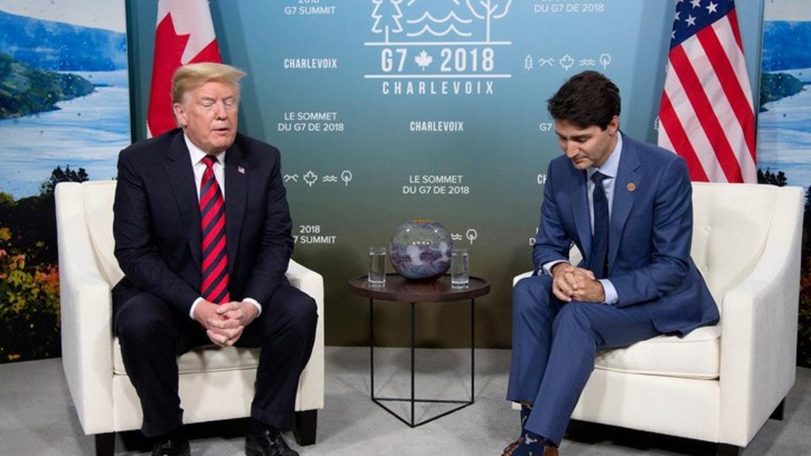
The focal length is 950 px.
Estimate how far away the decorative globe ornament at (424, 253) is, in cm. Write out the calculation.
Edge pixels: (388, 248), (452, 248)
Real size: about 24.9 cm
Size in pixels = 452 - 388 = 64 px
Distance = focal length * real size / size in pixels = 950 * 24.9 / 64 = 369.6 cm
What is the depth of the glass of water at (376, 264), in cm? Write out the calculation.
Edge pixels: (377, 247), (376, 285)
Real size: about 14.9 cm
Size in pixels = sqrt((377 - 376)^2 + (285 - 247)^2) = 38 px
Distance = focal length * real size / size in pixels = 950 * 14.9 / 38 = 372.5 cm
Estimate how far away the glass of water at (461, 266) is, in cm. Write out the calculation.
Edge pixels: (459, 248), (459, 288)
Real size: about 15.3 cm
Size in pixels = 288 - 248 = 40 px
Distance = focal length * real size / size in pixels = 950 * 15.3 / 40 = 363.4 cm
